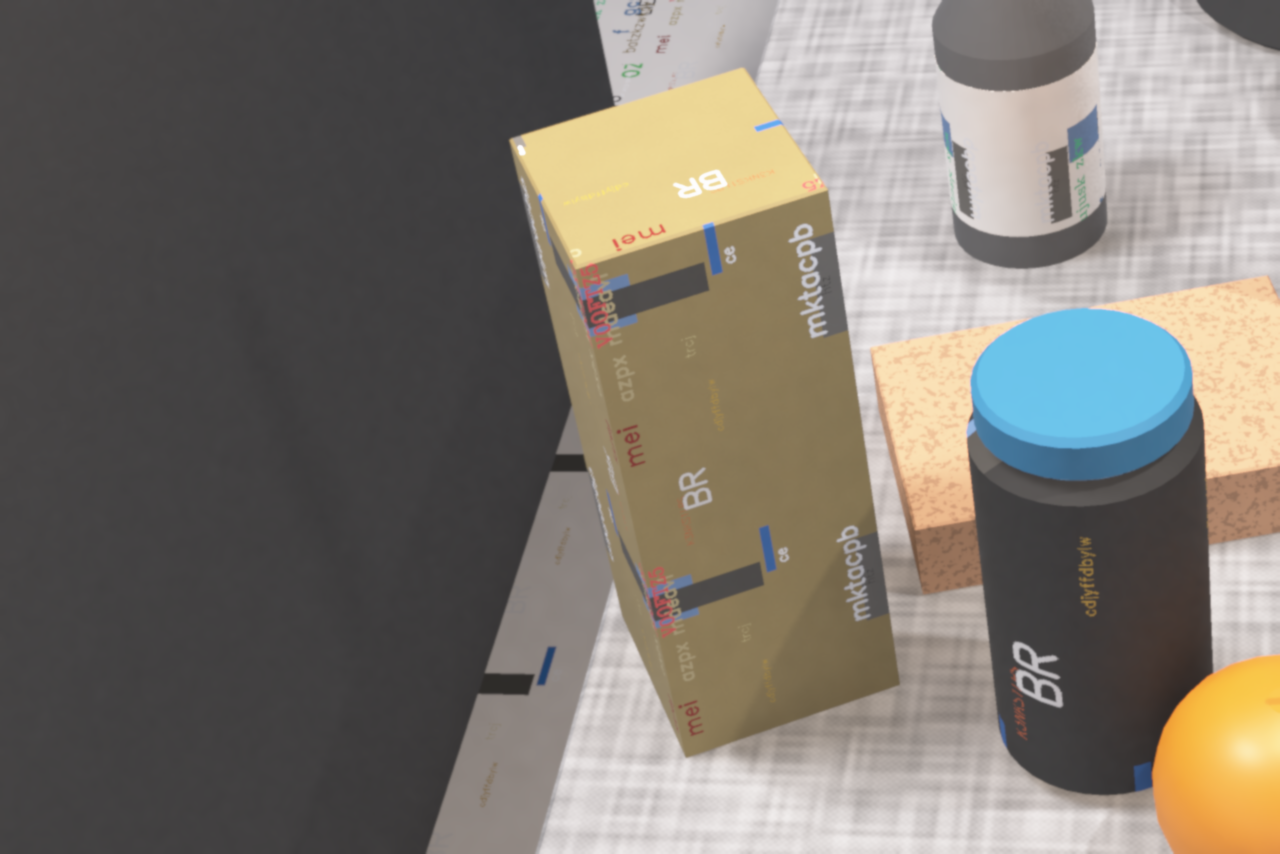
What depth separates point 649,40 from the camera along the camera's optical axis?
2.366 m

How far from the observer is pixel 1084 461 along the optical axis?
671mm

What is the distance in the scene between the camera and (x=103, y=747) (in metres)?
1.198

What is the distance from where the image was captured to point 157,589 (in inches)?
49.41

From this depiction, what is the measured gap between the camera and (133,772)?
122.9cm

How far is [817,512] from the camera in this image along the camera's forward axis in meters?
0.751

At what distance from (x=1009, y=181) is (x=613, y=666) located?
0.797ft

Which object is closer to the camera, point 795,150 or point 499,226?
point 795,150

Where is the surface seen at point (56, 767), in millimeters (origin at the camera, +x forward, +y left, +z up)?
(1153, 262, -153)

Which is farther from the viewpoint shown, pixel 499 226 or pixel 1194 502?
pixel 499 226

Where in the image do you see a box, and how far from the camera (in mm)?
[715, 403], 716 mm

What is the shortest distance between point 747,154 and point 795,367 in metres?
0.061

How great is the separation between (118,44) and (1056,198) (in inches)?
19.53

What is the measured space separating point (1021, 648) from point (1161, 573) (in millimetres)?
49

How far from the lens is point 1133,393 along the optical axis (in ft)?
2.224

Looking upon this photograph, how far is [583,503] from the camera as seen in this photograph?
187.6cm

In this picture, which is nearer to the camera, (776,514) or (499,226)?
(776,514)

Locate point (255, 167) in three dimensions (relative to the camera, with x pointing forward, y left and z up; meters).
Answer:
(1.375, 0.206, 0.139)
